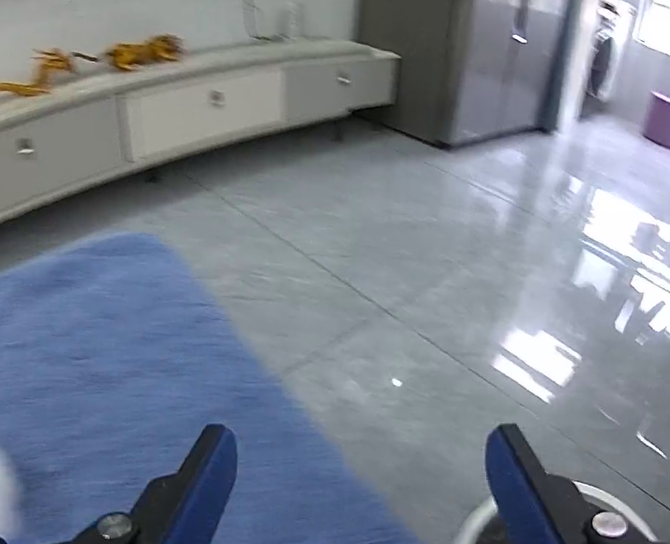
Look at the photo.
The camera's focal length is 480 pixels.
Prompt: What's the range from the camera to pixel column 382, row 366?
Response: Its depth is about 93.2 cm.

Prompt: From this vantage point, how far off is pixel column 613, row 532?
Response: 6.3 cm.

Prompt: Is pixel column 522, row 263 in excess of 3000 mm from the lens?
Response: No

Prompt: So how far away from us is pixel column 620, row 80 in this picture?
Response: Pixel column 620, row 80 sits about 306.1 cm away.

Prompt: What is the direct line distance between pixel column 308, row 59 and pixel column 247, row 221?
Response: Best guess: 71.6 cm.

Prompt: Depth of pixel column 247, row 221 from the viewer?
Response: 136.5 cm from the camera.

